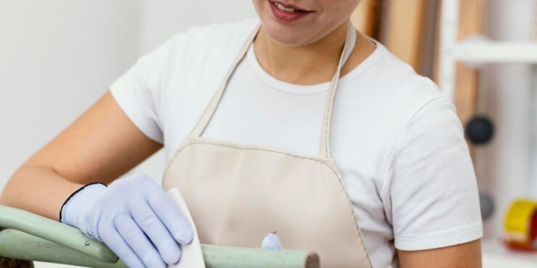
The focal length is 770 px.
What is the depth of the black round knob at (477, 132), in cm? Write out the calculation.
Edge pixels: (479, 114), (479, 145)
Physical size: about 6.8 cm
Apparent size = 145 - 114 = 31 px
Distance = focal length * physical size / apparent size = 770 * 6.8 / 31 = 168.9 cm
